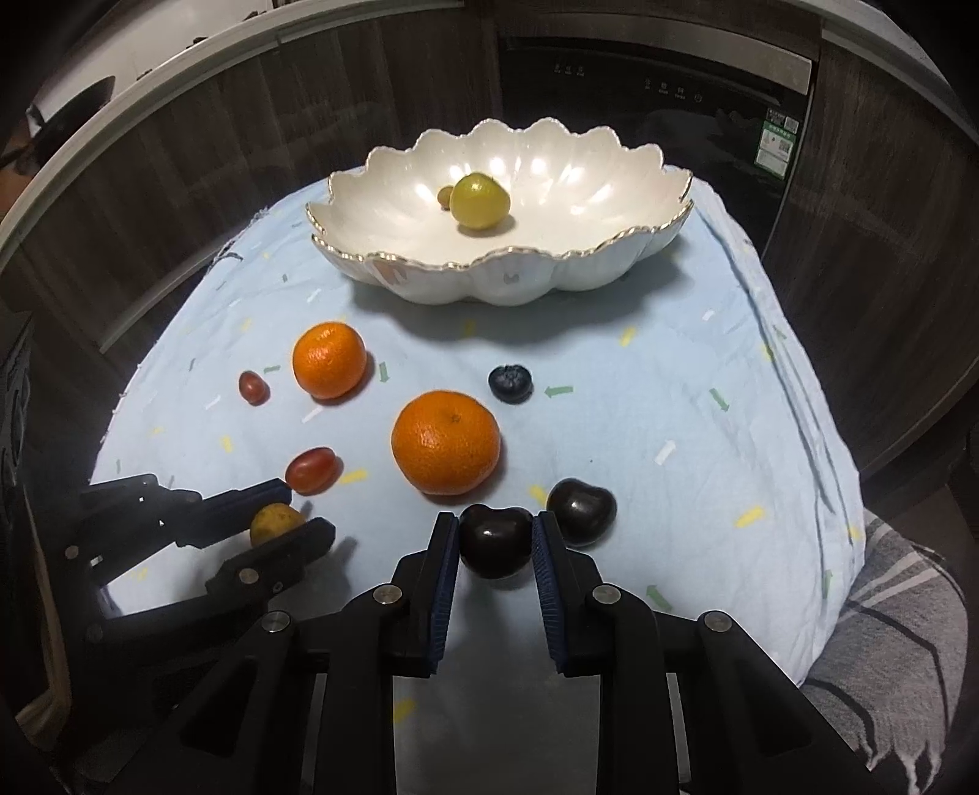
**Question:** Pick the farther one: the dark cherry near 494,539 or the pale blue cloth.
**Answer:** pale blue cloth

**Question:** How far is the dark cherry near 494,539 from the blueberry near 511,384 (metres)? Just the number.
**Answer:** 0.087

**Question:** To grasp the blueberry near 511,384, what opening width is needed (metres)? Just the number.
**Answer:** 0.021

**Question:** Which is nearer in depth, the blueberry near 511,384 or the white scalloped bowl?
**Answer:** blueberry

